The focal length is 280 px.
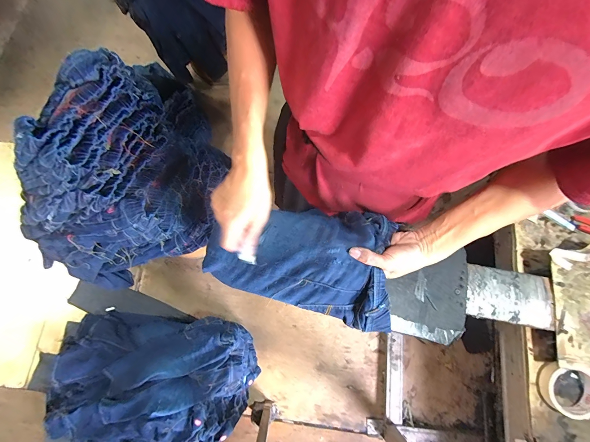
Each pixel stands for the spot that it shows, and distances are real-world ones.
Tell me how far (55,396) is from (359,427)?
1369 millimetres

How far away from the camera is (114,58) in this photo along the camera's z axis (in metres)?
0.642

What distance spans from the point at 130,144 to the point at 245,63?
18.27 inches

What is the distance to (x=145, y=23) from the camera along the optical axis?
1461 millimetres

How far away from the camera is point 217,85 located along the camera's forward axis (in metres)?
1.814

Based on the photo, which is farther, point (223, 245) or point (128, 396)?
point (128, 396)

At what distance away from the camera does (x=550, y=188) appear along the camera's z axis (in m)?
0.346

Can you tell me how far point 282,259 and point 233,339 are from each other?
675 millimetres

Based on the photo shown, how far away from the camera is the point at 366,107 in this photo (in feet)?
0.966

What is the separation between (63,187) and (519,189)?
0.849 m

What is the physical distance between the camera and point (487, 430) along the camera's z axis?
3.703 ft

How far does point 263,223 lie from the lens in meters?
0.431

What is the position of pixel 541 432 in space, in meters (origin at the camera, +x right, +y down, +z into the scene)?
(0.459, 0.395, 0.499)

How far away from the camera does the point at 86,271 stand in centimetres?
93.7

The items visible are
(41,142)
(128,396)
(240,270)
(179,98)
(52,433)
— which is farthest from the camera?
(179,98)

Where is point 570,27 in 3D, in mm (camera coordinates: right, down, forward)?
(170, -119, 168)

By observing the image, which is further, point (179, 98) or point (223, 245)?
point (179, 98)

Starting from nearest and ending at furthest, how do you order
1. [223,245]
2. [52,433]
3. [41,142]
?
[223,245] < [41,142] < [52,433]

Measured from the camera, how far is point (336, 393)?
124.4 cm

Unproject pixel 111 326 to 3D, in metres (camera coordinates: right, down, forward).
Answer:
(-0.842, 0.488, 1.275)

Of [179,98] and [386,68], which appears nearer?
[386,68]

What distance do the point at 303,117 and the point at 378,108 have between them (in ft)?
0.349

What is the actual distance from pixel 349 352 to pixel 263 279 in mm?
1013
